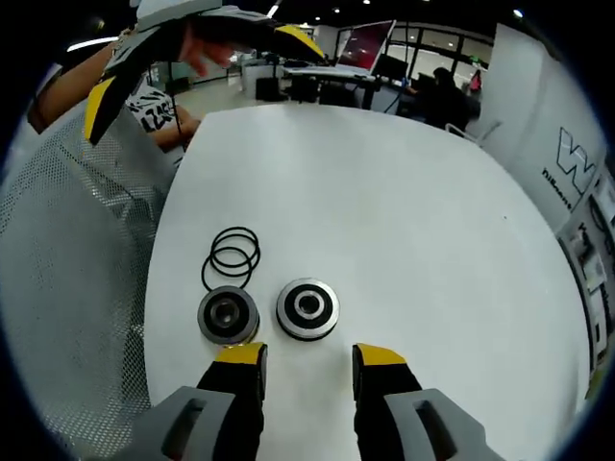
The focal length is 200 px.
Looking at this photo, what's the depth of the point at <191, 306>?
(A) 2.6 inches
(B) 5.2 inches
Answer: (B)
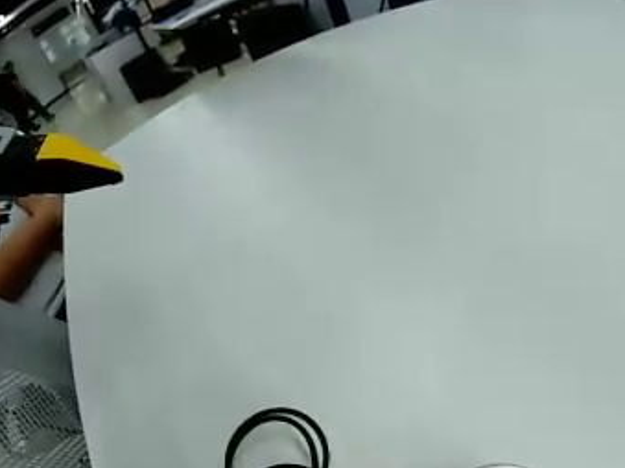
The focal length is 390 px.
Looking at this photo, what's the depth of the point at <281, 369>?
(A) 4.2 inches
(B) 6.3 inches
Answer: (B)
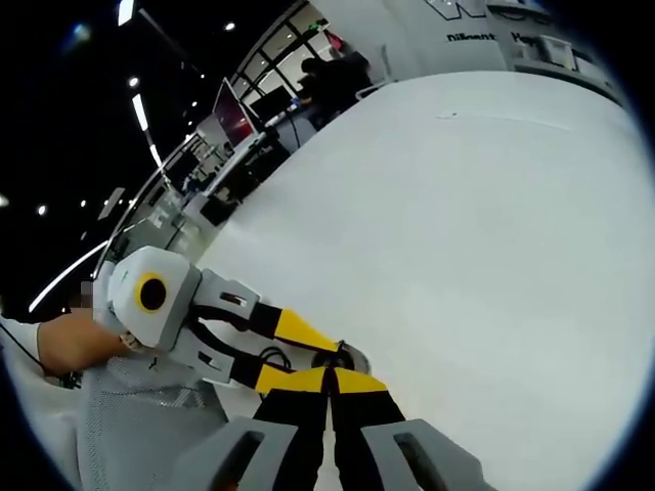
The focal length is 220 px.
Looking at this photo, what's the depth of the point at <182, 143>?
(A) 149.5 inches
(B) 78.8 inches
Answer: (A)
